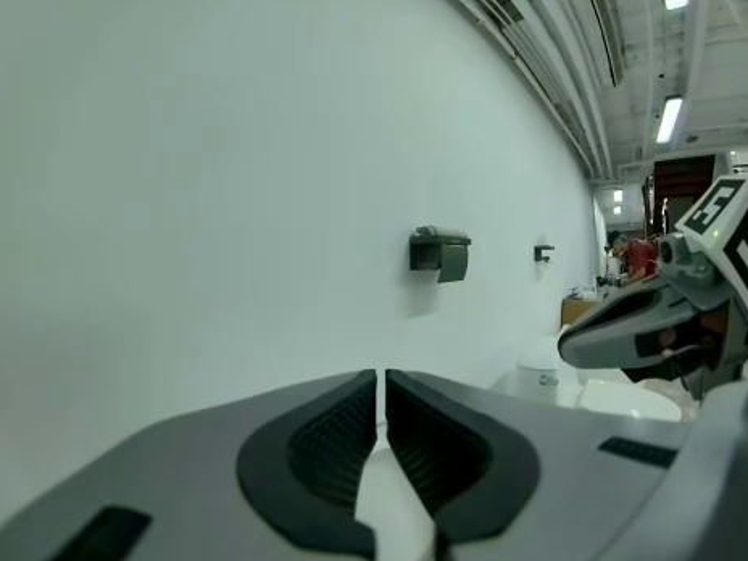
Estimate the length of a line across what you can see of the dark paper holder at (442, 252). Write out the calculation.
Real size ≈ 17.7 cm
Edges: (408, 246), (466, 262)
Size in pixels = sqrt((466 - 408)^2 + (262 - 246)^2) = 60 px
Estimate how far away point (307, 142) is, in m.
0.514
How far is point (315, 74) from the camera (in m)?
0.523
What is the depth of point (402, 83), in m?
0.709
